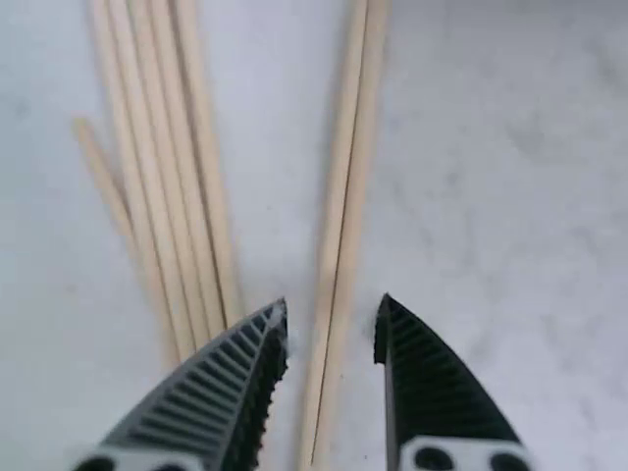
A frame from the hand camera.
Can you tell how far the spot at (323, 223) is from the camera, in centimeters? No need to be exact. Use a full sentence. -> In camera coordinates, the spot at (323, 223) has a depth of 15 cm.
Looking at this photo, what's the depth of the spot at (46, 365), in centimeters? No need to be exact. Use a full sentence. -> Measured from the camera, the spot at (46, 365) is 18 cm away.
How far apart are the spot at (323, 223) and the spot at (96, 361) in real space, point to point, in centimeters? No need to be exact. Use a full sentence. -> The distance separating the spot at (323, 223) and the spot at (96, 361) is roughly 11 cm.
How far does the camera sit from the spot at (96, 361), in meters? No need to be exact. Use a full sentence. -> In this image, the depth of the spot at (96, 361) is roughly 0.18 m.
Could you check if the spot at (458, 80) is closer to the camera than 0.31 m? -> yes
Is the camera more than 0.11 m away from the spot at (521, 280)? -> yes
